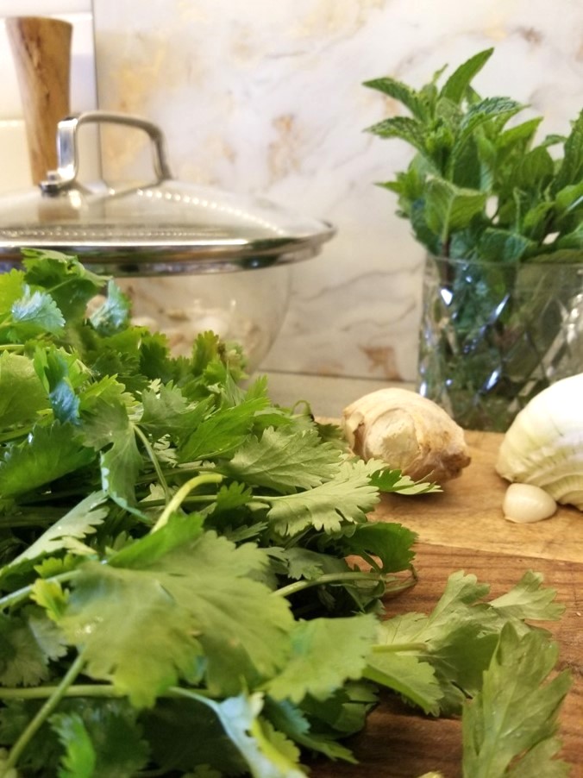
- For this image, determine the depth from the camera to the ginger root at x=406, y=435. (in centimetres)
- 45.8 cm.
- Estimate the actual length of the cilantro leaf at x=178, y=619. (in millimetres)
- 59 mm.
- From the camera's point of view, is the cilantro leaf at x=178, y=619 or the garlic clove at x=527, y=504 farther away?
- The garlic clove.
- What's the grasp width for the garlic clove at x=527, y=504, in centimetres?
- 1.6 cm.
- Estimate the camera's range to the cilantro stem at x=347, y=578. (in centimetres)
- 35.4 cm.
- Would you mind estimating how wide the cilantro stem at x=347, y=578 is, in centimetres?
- 0.3 cm.
